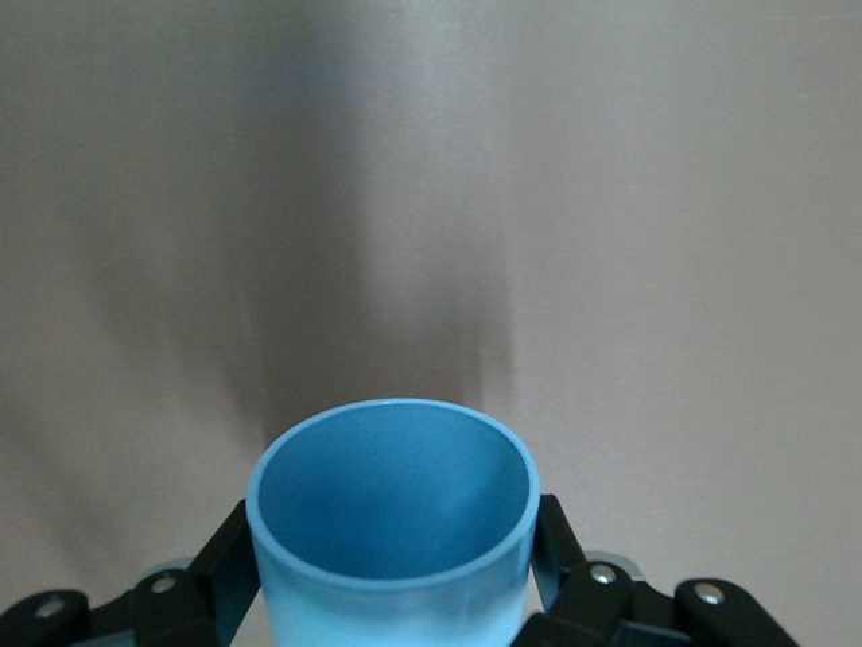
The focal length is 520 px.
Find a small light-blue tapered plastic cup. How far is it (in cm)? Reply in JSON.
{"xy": [393, 508], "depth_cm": 17.9}
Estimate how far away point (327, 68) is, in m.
0.179
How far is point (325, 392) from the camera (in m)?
0.188
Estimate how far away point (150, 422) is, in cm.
18.3
